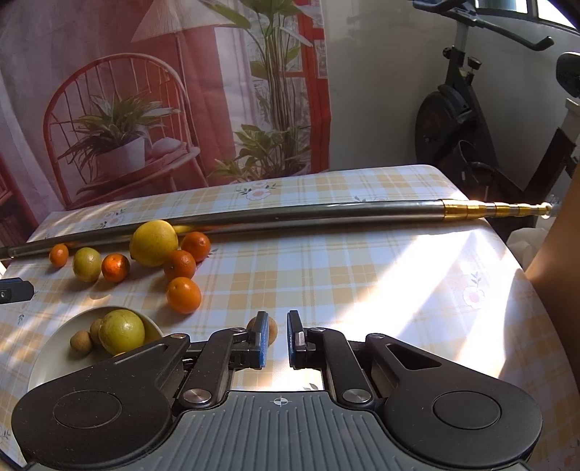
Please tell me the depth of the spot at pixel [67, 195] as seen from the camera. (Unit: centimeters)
57.2 cm
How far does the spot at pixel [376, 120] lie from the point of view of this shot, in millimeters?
1191 mm
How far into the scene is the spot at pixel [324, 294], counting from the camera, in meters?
0.267 m
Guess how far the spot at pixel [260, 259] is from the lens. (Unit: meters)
0.313 m
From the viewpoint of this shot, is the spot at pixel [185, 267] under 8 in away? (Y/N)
N
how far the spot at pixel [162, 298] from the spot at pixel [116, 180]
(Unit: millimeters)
533 mm
